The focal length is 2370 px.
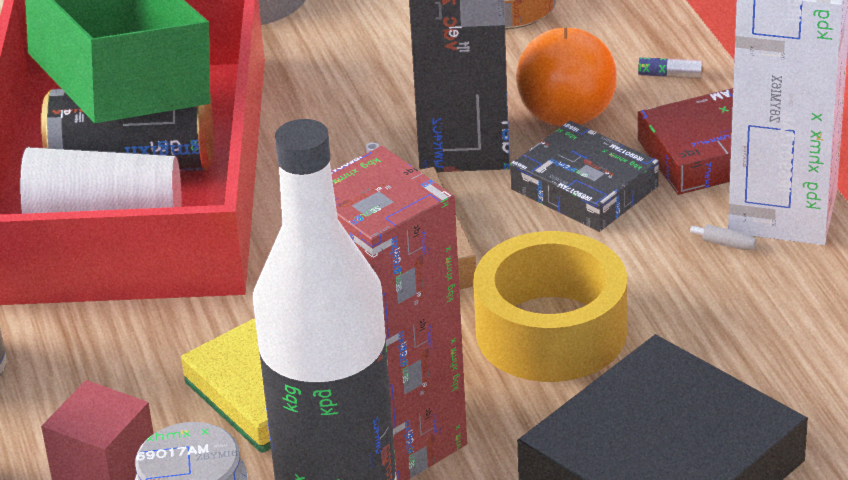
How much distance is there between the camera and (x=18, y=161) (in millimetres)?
1829

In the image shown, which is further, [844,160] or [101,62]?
[844,160]

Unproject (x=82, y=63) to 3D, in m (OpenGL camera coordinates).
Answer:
(-0.247, 0.128, -1.717)

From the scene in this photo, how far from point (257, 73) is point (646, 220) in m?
0.338

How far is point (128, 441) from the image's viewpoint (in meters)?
1.523

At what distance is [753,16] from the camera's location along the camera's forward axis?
63.07 inches

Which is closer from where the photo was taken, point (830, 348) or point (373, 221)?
point (373, 221)

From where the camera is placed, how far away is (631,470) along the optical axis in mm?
1476

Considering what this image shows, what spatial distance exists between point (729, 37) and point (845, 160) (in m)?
0.237

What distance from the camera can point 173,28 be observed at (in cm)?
171.6

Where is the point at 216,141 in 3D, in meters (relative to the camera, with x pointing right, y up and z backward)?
(-0.161, 0.076, -1.837)

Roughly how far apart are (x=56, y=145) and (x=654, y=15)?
1.679 feet

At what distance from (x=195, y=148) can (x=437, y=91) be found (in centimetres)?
18.6

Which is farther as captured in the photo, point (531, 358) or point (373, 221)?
point (531, 358)

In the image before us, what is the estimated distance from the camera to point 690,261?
1698 mm

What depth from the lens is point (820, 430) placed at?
1553 mm

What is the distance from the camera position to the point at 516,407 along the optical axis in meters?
1.585
